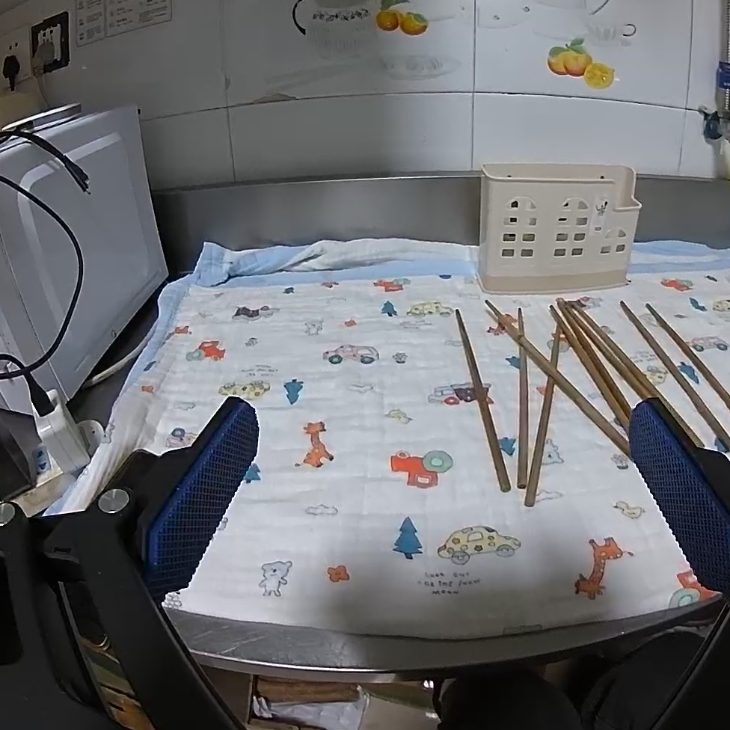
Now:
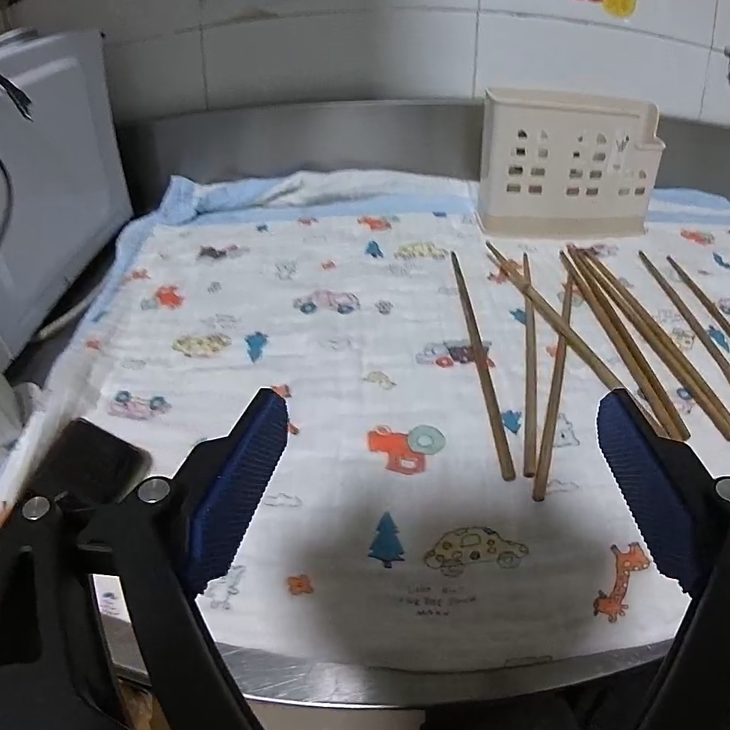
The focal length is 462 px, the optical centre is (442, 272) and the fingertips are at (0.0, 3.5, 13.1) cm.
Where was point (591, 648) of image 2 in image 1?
[573, 620]
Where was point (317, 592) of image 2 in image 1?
[352, 578]
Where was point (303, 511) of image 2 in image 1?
[338, 518]
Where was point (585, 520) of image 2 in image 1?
[567, 520]
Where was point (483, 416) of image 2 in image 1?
[484, 442]
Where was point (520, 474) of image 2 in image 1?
[515, 486]
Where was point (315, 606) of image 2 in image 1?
[350, 590]
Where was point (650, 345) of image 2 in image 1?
[626, 381]
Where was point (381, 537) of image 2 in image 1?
[403, 536]
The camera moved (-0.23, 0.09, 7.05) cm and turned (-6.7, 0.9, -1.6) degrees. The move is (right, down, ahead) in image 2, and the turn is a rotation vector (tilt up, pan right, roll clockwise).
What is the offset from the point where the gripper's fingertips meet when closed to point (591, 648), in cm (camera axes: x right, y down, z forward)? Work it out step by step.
Same point in image 1: (573, 620)
Lens distortion: too large to triangulate
Depth ≈ 15.3 cm
Right of the camera ≈ 6.9 cm
Down from the camera ≈ 17.5 cm
Offset = (right, down, depth) − fingertips = (6.9, 17.5, 15.3) − (0.0, 3.5, 13.1) = (6.9, 14.0, 2.2) cm
Between the fingers? no
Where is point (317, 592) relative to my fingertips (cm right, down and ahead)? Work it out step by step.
Same point in image 1: (352, 578)
Lens distortion: large, but it mostly cancels out here
With the camera's turn undone = (352, 578) rotated by (6.7, -0.9, 1.6) degrees = (343, 504)
Shift in y = 504 − 592 = -88 px
Pixels from centre = 504 − 272 = 232 px
Depth = (focal length × move down − pixels from centre × move ahead) ÷ shift = (462 × 0.09 − 232 × 7.05) ÷ (-88) = (41.58 − 1635.6) ÷ (-88) = -1594.02 ÷ (-88) = 18.1 cm
Right of the camera ≈ -6.2 cm
Down from the camera ≈ 15.7 cm
Offset = (right, down, depth) − fingertips = (-6.2, 15.7, 18.1) − (0.0, 3.5, 13.1) = (-6.2, 12.2, 5.0) cm
Between the fingers? no
